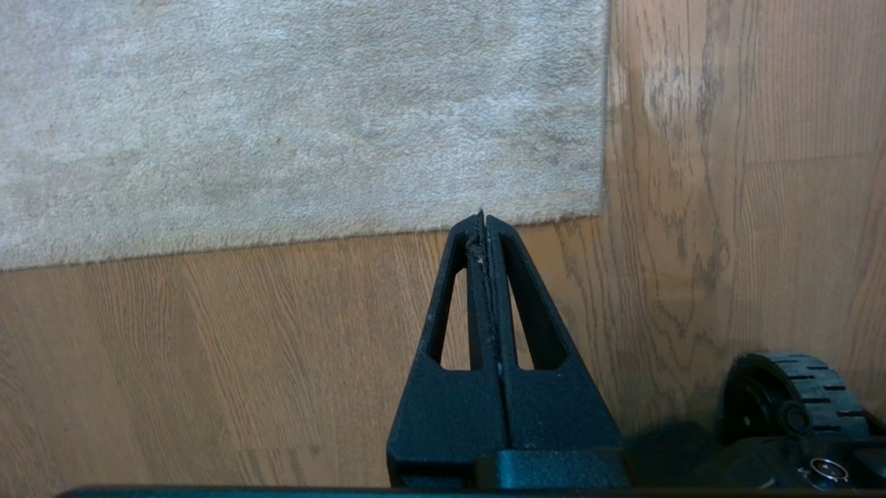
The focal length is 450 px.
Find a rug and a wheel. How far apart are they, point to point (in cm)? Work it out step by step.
Rug: at (219, 125), depth: about 47.5 cm
Wheel: at (789, 398), depth: about 44.7 cm
Difference across the image: about 65.9 cm
Depth difference = 47.5 - 44.7 = 2.8 cm
Distance = sqrt(difference across the image^2 + depth difference^2) = sqrt(65.9^2 + 2.8^2) = 66.0 cm
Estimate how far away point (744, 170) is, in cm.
47.4
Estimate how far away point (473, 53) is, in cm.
44.3
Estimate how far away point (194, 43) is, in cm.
45.3
